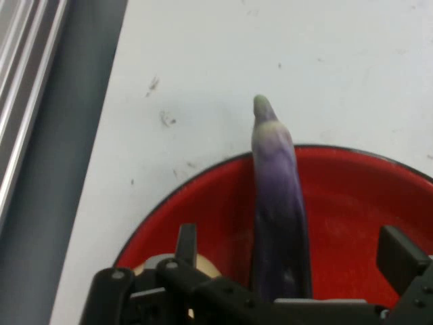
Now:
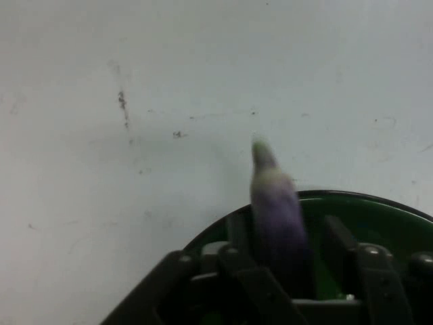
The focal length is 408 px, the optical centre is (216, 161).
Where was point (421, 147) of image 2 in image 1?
out of view
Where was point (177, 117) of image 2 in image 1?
out of view
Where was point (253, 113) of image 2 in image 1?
out of view
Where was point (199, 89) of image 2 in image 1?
out of view
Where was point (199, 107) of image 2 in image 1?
out of view
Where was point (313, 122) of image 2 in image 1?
out of view
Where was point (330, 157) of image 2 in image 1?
out of view
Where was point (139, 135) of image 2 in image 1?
out of view
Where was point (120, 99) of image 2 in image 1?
out of view
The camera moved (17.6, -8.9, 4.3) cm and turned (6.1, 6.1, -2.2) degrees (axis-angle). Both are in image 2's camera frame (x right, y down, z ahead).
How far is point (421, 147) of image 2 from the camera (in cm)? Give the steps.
Same point in image 1: out of view, so can't triangulate
Estimated depth ~ 29.0 cm
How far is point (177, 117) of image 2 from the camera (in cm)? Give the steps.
Same point in image 1: out of view, so can't triangulate
Estimated depth ~ 32.0 cm
